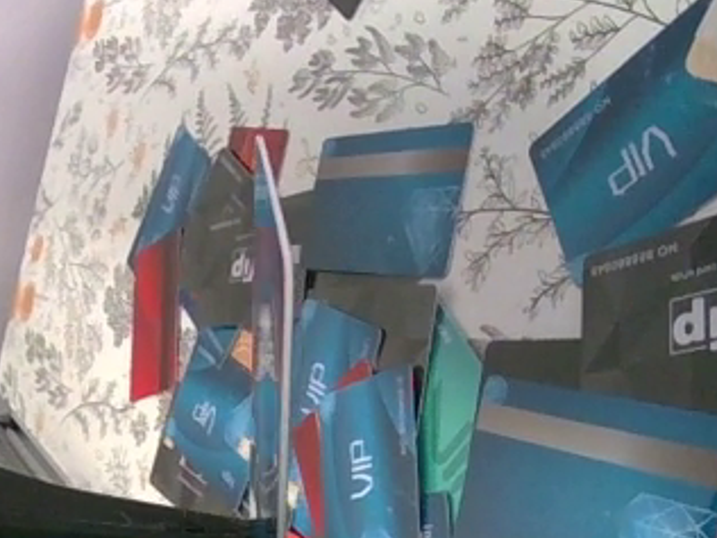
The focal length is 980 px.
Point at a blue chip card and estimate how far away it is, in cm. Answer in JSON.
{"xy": [386, 203], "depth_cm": 36.0}
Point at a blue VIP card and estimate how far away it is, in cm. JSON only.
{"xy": [600, 468], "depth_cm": 26.0}
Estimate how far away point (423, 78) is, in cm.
35.7
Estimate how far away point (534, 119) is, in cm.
30.6
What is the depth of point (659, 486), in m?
0.24
